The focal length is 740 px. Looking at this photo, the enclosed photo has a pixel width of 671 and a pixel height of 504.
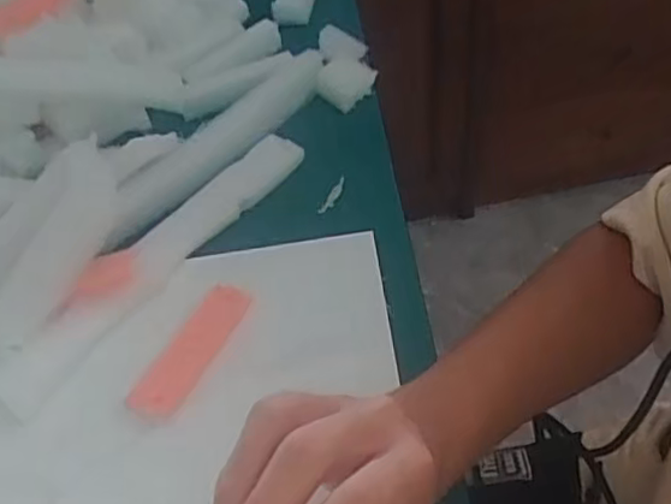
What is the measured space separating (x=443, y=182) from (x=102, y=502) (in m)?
1.130

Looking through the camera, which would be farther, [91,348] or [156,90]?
[156,90]

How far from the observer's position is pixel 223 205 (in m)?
0.494

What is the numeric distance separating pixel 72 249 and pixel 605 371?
12.38 inches

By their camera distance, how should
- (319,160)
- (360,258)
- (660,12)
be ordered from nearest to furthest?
(360,258), (319,160), (660,12)

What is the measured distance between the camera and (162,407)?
0.409 m

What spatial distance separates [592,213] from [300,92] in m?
1.021

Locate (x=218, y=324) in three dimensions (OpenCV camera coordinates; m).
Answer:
(-0.068, 0.042, 0.436)

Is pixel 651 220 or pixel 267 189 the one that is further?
pixel 267 189

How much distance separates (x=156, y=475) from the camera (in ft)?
1.288

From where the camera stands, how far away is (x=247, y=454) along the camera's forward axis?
0.254m

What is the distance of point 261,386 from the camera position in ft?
1.380

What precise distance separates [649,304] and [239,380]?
0.237 m

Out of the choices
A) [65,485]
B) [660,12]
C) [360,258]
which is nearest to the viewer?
[65,485]

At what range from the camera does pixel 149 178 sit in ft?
1.614

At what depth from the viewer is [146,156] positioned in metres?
0.489

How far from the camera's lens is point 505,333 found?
394 mm

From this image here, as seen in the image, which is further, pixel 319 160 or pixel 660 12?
pixel 660 12

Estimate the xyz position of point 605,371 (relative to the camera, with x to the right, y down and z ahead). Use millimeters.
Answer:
(155, 68, 421)

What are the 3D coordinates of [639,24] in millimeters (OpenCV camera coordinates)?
(464, -347, 1115)

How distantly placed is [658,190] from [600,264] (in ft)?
0.178

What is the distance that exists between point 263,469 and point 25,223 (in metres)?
0.265

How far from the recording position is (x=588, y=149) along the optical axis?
54.25 inches
